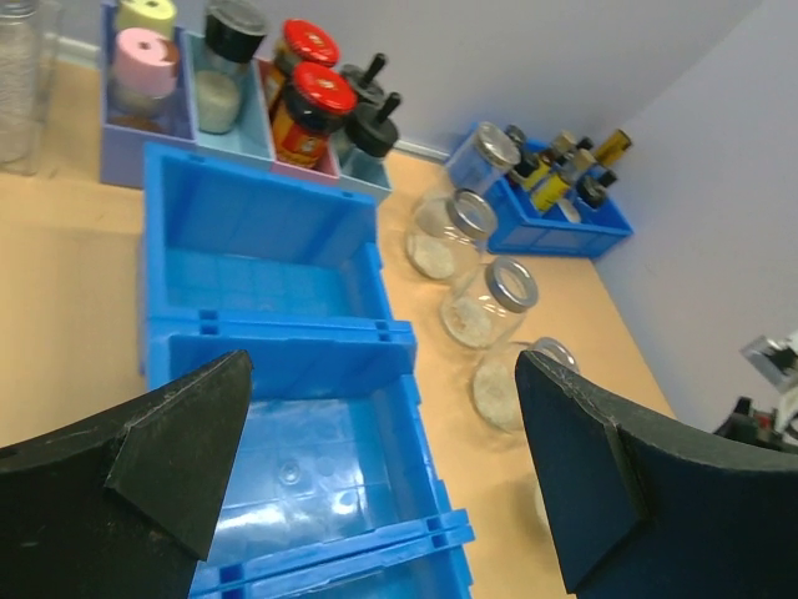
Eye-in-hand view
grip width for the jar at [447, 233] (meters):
0.099
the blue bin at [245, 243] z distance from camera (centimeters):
47.0
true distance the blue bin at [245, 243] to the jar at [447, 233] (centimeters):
23.5
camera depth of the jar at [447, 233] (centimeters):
58.2
